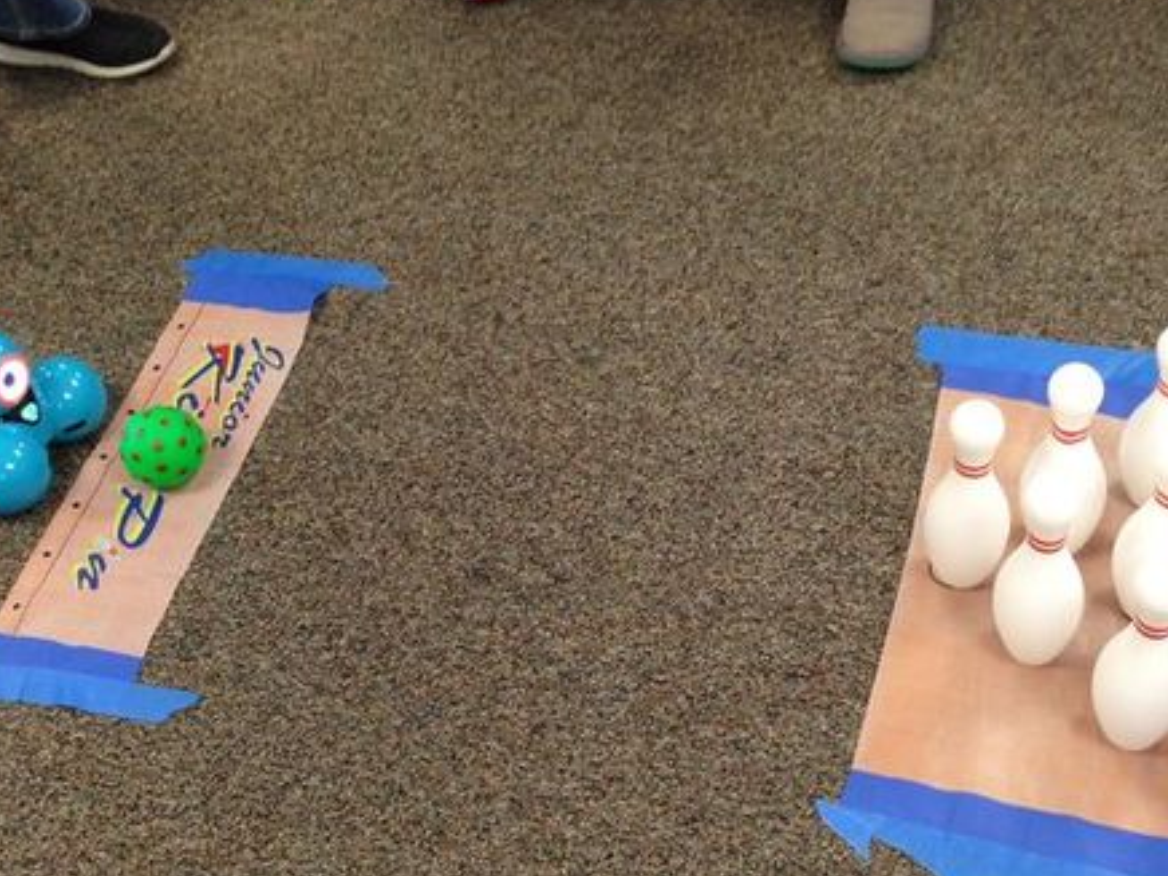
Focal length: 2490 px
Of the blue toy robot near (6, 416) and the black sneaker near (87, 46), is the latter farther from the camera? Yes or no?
yes
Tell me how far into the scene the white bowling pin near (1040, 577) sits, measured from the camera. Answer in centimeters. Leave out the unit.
205
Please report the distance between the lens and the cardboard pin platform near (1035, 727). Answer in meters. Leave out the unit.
2.08
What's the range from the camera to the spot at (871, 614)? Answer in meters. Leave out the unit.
2.17
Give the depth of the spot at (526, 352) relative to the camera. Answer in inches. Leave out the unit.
95
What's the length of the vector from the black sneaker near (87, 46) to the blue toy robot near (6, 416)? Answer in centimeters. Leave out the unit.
62
